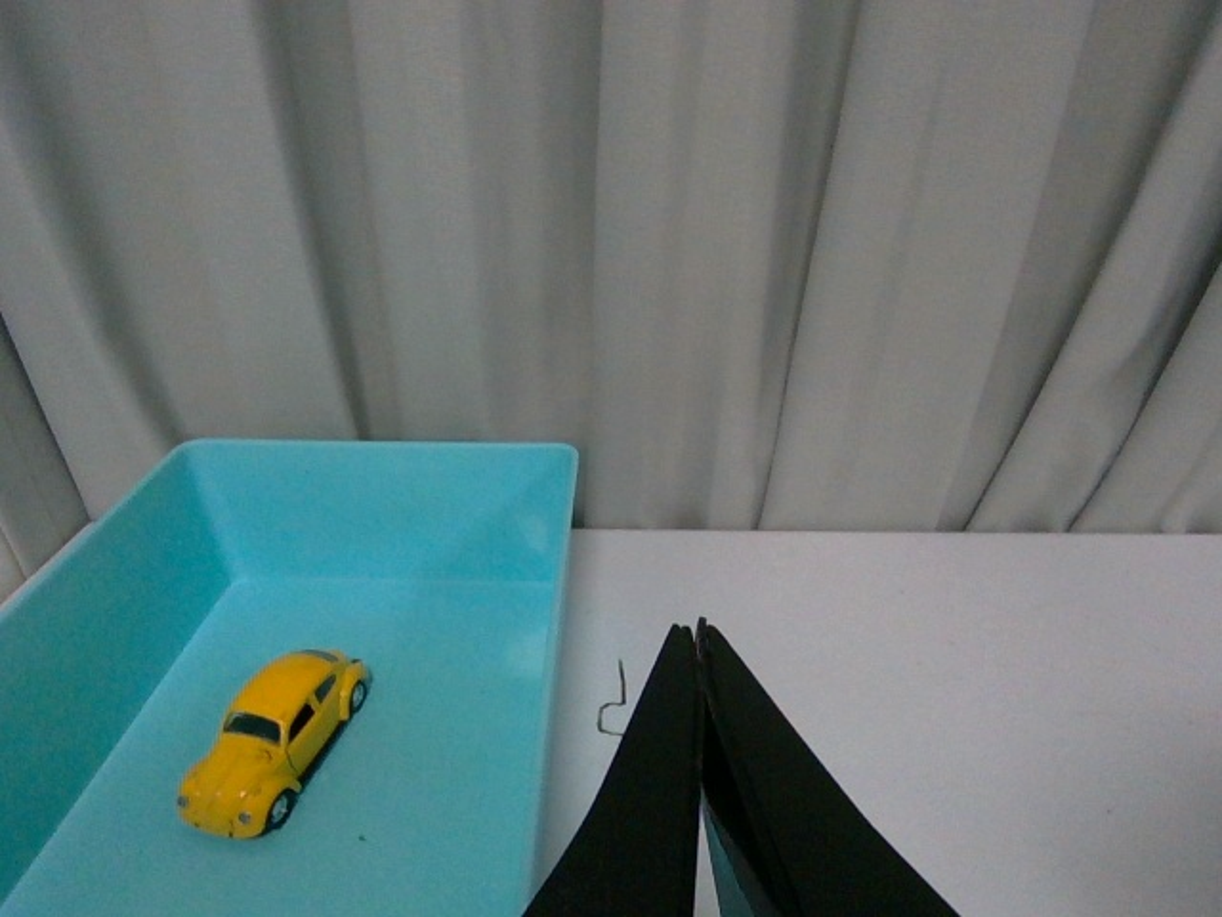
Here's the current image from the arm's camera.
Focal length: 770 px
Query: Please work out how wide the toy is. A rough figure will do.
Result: 5 cm, roughly.
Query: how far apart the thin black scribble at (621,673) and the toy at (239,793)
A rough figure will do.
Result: About 20 cm.
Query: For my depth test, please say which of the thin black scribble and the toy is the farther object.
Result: The thin black scribble is more distant.
